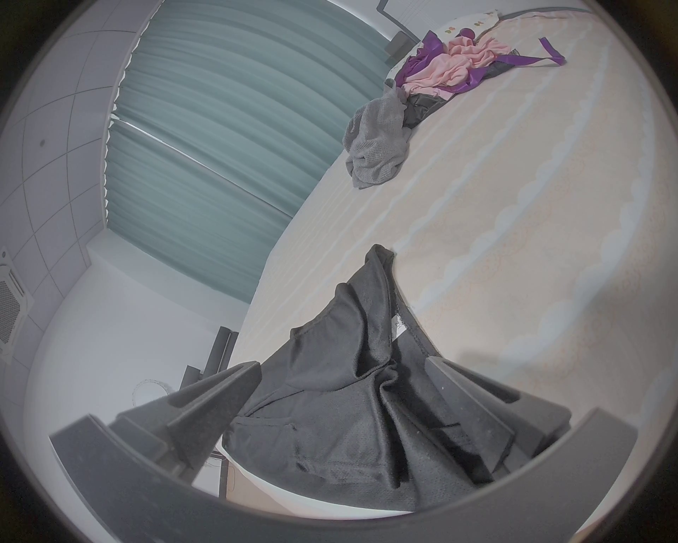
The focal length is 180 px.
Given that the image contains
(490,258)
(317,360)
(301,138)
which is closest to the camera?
(490,258)

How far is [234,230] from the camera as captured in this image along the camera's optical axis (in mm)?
1733

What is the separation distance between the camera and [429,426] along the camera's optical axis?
0.09 metres

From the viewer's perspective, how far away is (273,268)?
937 millimetres

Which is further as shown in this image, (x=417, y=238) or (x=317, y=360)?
(x=317, y=360)

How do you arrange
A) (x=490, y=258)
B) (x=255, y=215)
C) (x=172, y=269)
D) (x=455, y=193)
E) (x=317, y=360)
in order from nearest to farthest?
(x=490, y=258), (x=455, y=193), (x=317, y=360), (x=255, y=215), (x=172, y=269)

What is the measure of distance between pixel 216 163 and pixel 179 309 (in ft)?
5.98

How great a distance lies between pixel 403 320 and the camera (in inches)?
5.98

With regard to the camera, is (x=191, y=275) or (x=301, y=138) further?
(x=191, y=275)

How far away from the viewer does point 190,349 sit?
175.6 centimetres

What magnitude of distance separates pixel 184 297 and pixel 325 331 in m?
2.67

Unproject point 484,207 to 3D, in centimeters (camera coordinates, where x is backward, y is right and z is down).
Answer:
(-12.6, 12.5, -5.5)

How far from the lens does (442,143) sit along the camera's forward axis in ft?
0.69

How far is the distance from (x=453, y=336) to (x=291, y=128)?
1.64 m

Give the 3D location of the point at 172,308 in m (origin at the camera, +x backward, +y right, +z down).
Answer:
(-1.811, -2.114, 0.463)

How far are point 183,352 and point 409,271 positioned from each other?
8.655ft

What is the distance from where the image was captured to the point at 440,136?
0.22 meters

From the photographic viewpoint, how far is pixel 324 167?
1391mm

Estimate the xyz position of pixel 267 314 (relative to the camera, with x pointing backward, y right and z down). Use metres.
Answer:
(-0.573, -0.233, 0.141)

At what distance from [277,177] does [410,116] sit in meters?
1.40

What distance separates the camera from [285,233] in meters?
1.23

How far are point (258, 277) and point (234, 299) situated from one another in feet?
2.29

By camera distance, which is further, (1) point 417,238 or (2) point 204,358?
(2) point 204,358
